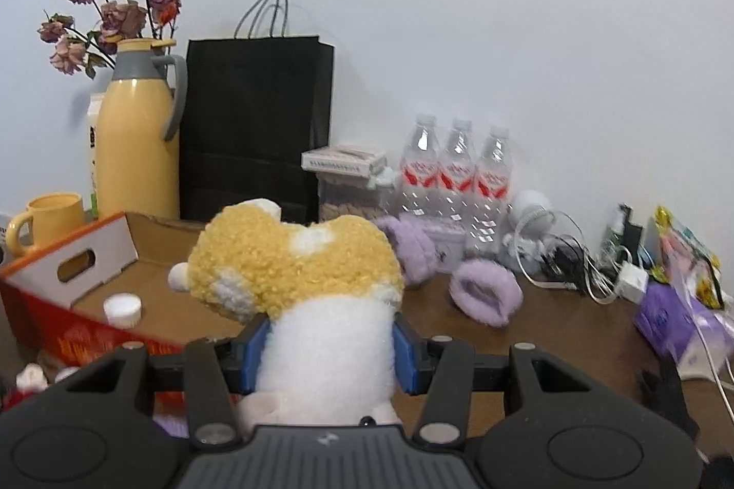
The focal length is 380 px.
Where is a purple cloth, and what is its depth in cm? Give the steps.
Location: (415, 251)
Edges: (396, 218), (427, 278)
Span in the image = sqrt((427 - 396)^2 + (278 - 218)^2) = 68 px
Actual span ≈ 8.8 cm
Distance = focal length * actual span / span in the image = 380 * 8.8 / 68 = 49.2 cm
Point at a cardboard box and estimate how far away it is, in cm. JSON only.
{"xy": [53, 311], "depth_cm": 23.9}
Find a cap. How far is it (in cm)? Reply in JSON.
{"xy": [121, 309], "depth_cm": 33.5}
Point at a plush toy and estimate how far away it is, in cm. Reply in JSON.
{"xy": [327, 283], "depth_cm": 13.4}
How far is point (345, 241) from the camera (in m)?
0.145
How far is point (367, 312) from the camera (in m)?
0.126
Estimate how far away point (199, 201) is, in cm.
64.1
